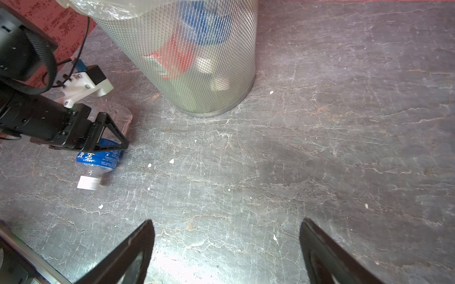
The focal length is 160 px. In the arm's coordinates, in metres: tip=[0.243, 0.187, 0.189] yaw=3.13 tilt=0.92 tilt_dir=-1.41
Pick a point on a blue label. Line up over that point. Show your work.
Blue label: pixel (106, 159)
Going straight down, the gripper lands at: (248, 221)
Error right in the image ≈ -0.254 m
Error up in the image ≈ 0.101 m
Image right, in the arm's axes = (cos(yaw), sin(yaw)) = (cos(3.13), sin(3.13)) = (-1.000, 0.012)
Image up, in the arm's axes = (-sin(yaw), cos(yaw)) = (-0.012, -1.000)
Move = error right * image right + error up * image up = -0.254 * (-1.000, 0.012) + 0.101 * (-0.012, -1.000) = (0.253, -0.104) m
Goal = tip + move = (0.243, 0.187) + (0.253, -0.104) = (0.496, 0.083) m
Length of the move = sqrt(0.253^2 + (-0.104)^2) = 0.274 m
Lined up to begin with (within 0.02 m)? 0.274 >= 0.02, so no
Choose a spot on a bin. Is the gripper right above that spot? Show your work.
Bin: pixel (188, 42)
Going straight down, the gripper lands at: (248, 221)
Error right in the image ≈ -0.042 m
Error up in the image ≈ 0.179 m
Image right, in the arm's axes = (cos(yaw), sin(yaw)) = (cos(3.13), sin(3.13)) = (-1.000, 0.012)
Image up, in the arm's axes = (-sin(yaw), cos(yaw)) = (-0.012, -1.000)
Move = error right * image right + error up * image up = -0.042 * (-1.000, 0.012) + 0.179 * (-0.012, -1.000) = (0.040, -0.180) m
Goal = tip + move = (0.243, 0.187) + (0.040, -0.180) = (0.283, 0.007) m
Length of the move = sqrt(0.040^2 + (-0.180)^2) = 0.184 m
Lined up (within 0.02 m)? 0.184 >= 0.02, so no
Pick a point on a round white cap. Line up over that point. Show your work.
Round white cap: pixel (89, 182)
Going straight down, the gripper lands at: (248, 221)
Error right in the image ≈ -0.284 m
Error up in the image ≈ 0.062 m
Image right, in the arm's axes = (cos(yaw), sin(yaw)) = (cos(3.13), sin(3.13)) = (-1.000, 0.012)
Image up, in the arm's axes = (-sin(yaw), cos(yaw)) = (-0.012, -1.000)
Move = error right * image right + error up * image up = -0.284 * (-1.000, 0.012) + 0.062 * (-0.012, -1.000) = (0.283, -0.065) m
Goal = tip + move = (0.243, 0.187) + (0.283, -0.065) = (0.526, 0.122) m
Length of the move = sqrt(0.283^2 + (-0.065)^2) = 0.290 m
Lined up to begin with (within 0.02 m)? 0.290 >= 0.02, so no
